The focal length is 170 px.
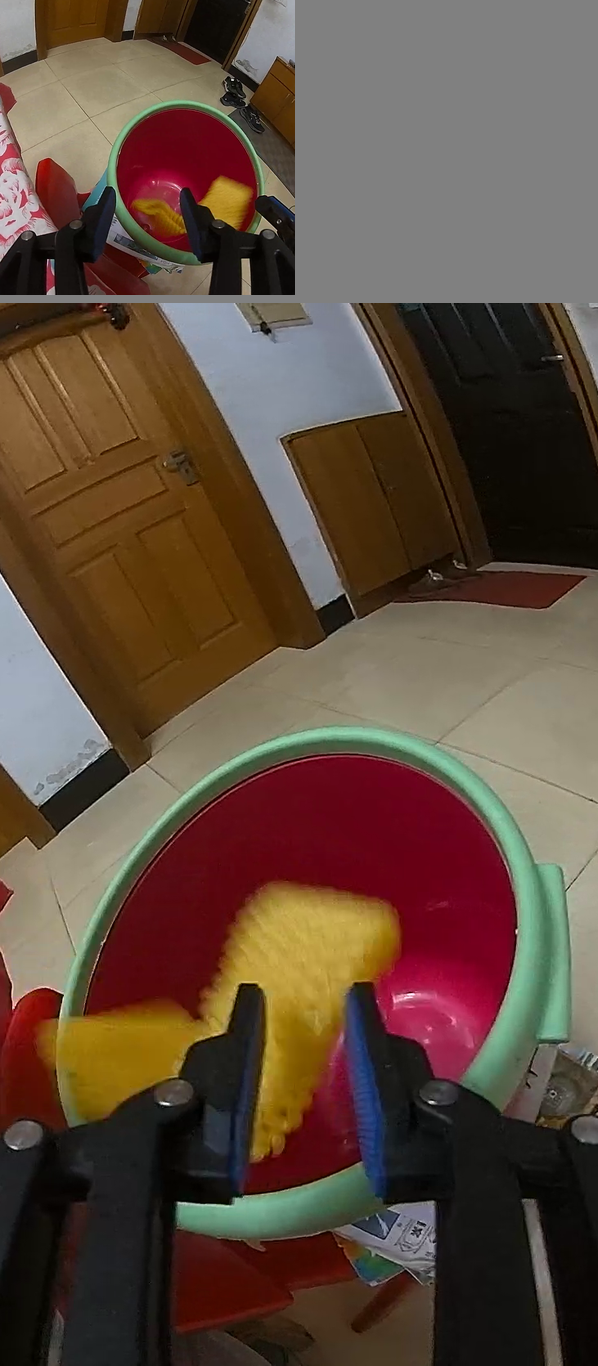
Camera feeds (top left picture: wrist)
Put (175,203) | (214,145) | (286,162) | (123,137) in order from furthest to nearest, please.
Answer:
1. (286,162)
2. (175,203)
3. (214,145)
4. (123,137)

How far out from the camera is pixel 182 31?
6.843 feet

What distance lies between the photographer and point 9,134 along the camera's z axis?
6.81 inches

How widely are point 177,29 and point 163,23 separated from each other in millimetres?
297

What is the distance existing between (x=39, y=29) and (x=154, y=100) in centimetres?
121.9

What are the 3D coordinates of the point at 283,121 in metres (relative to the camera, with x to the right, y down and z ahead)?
(1.195, -0.229, 1.165)

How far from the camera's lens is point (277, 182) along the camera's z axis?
37.51 inches

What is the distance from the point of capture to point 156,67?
1.479 meters

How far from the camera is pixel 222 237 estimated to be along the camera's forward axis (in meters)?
0.065

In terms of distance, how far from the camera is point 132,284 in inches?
8.62

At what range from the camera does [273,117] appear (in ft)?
4.063

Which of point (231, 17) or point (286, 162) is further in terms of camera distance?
point (231, 17)

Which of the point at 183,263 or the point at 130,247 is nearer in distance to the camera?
the point at 183,263

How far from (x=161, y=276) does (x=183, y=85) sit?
1359mm

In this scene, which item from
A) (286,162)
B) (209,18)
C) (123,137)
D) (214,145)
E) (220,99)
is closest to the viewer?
(123,137)

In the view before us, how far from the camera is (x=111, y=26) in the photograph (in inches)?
62.98

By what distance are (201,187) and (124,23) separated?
76.44 inches

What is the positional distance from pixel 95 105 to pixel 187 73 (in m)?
1.003

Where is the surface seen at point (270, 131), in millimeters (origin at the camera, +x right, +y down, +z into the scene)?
(1109, -144, 1281)

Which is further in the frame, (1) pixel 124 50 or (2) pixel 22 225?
(1) pixel 124 50

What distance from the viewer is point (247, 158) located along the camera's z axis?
269 millimetres

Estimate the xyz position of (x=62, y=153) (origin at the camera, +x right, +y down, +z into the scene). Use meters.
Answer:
(-0.418, 0.030, 0.780)

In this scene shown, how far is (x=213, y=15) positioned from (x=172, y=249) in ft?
8.414
